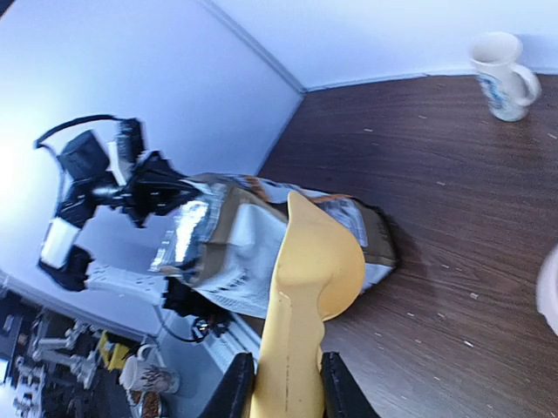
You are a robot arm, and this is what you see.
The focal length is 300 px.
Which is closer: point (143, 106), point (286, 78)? Point (143, 106).
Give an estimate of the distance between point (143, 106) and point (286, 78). 19.6 inches.
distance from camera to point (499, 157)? 15.9 inches.
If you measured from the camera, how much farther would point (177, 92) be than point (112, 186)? 15.9 inches.
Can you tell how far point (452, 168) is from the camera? 18.3 inches.
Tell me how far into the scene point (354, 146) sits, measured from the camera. 26.5 inches.
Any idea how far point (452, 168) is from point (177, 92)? 29.2 inches.
